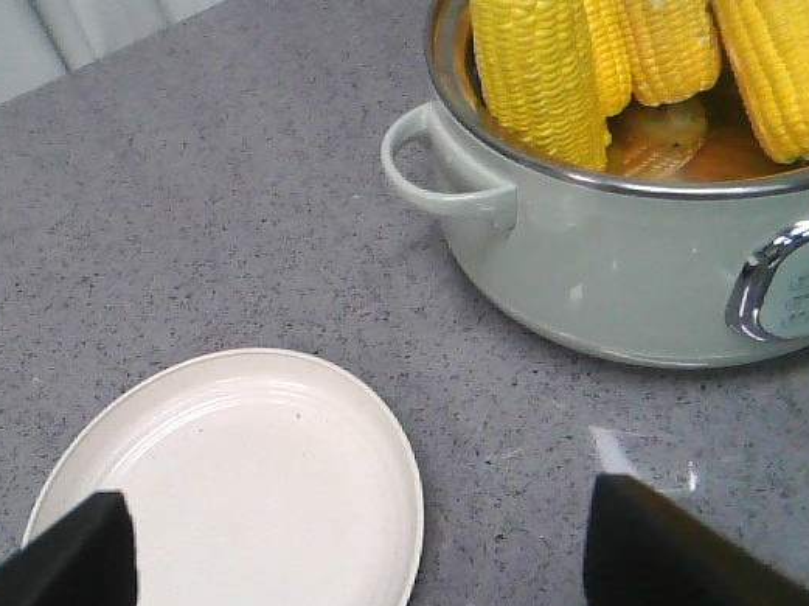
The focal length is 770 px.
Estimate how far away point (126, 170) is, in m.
0.578
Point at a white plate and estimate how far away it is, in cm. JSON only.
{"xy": [264, 473], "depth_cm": 39.5}
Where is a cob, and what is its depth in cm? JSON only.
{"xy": [676, 58], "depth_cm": 37.7}
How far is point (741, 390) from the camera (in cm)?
37.8
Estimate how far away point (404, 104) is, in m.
0.554
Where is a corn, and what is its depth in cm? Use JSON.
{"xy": [789, 47], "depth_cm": 34.3}
